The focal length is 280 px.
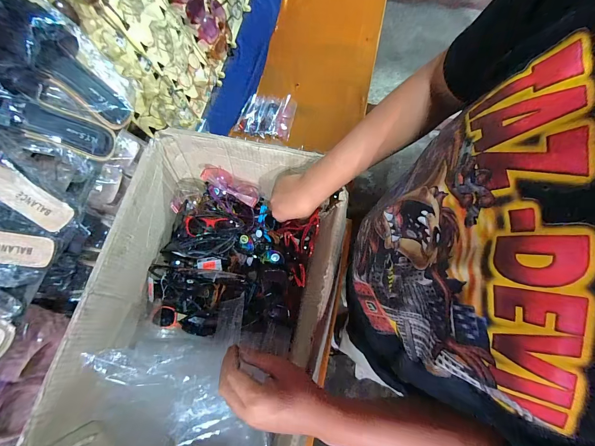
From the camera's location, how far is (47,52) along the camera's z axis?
0.44m

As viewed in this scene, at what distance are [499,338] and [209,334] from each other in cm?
53.6

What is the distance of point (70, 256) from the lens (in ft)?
1.77

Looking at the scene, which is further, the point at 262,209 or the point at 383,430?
the point at 262,209

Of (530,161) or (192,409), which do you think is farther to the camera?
(192,409)

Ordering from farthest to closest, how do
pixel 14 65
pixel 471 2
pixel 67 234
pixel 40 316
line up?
pixel 471 2
pixel 40 316
pixel 67 234
pixel 14 65

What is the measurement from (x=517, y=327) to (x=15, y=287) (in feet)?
1.94

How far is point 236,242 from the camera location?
610mm

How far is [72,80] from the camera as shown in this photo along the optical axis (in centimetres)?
46.3

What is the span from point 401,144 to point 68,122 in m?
0.53

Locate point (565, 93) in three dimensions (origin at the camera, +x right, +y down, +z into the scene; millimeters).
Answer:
(159, -77, 169)

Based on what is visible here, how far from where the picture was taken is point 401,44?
176.8 cm

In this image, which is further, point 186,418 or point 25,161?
point 186,418

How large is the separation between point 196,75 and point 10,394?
83.2cm

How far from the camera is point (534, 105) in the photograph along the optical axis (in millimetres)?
183

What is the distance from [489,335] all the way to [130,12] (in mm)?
885

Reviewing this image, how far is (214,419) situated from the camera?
1.678 ft

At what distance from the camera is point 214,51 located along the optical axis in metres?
0.90

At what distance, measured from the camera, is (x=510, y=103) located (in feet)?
0.66

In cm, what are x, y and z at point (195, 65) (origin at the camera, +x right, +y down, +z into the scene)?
(-30.1, -46.7, 84.3)

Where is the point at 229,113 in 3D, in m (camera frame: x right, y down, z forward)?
(-0.246, -0.397, 1.029)

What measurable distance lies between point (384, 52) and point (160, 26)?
1446 millimetres

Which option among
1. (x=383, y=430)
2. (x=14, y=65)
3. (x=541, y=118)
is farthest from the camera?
(x=14, y=65)
